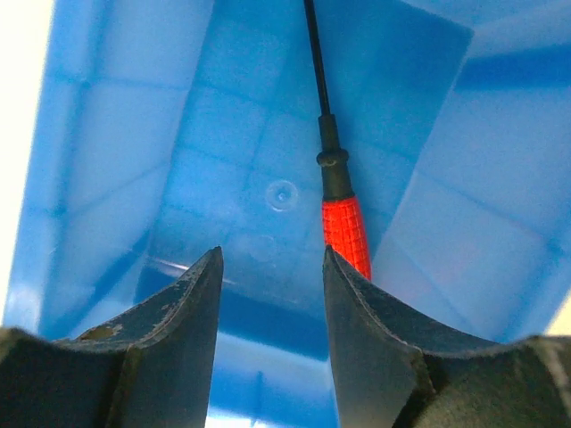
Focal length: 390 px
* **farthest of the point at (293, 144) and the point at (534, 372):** point at (293, 144)
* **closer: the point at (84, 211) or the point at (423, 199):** point at (84, 211)
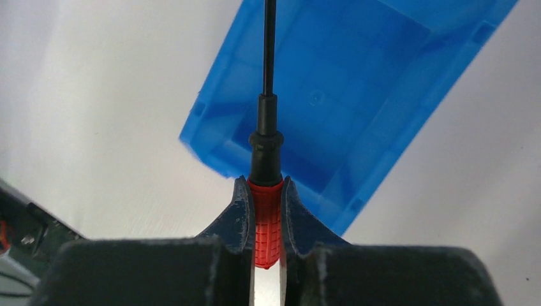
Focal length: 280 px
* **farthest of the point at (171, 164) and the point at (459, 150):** point at (171, 164)
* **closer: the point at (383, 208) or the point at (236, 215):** point at (236, 215)
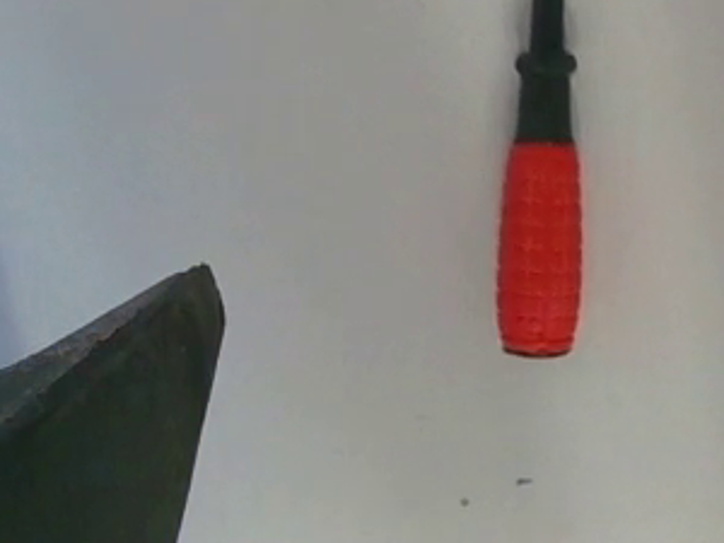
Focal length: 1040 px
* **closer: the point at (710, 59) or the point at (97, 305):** point at (710, 59)
